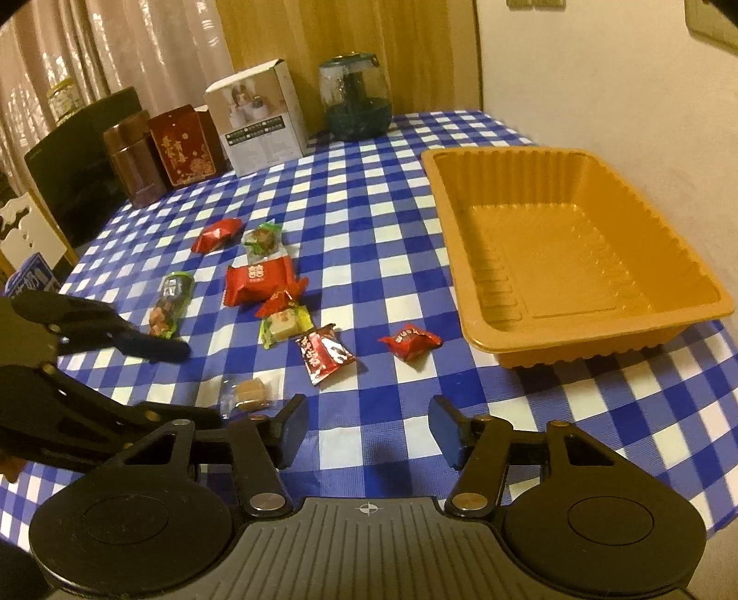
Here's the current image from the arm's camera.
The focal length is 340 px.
range to the spot at (231, 72) (inches) = 44.2
the spot at (504, 141) vs the spot at (402, 392) nearer camera = spot at (402, 392)
camera depth of the spot at (628, 204) (inches) = 9.9
